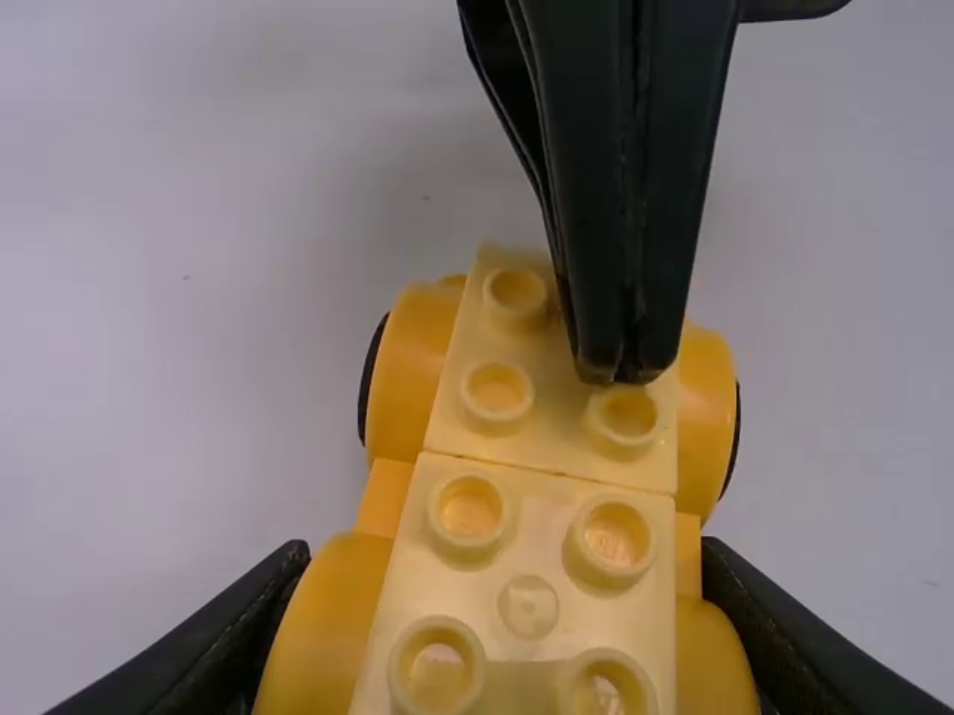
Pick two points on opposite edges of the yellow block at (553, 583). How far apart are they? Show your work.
Actual size ~ 3.2 cm
Opposite edges: (385, 583), (674, 583)
Apparent size = 674 - 385 = 289 px
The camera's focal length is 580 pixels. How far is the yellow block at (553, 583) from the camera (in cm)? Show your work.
Distance from the camera = focal length * actual size / apparent size = 580 * 3.2 / 289 = 6.4 cm
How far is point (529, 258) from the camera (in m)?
0.09
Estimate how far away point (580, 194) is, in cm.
6.0
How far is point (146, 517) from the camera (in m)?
0.11
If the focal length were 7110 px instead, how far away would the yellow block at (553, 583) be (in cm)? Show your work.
Distance from the camera = focal length * actual size / apparent size = 7110 * 3.2 / 289 = 78.7 cm
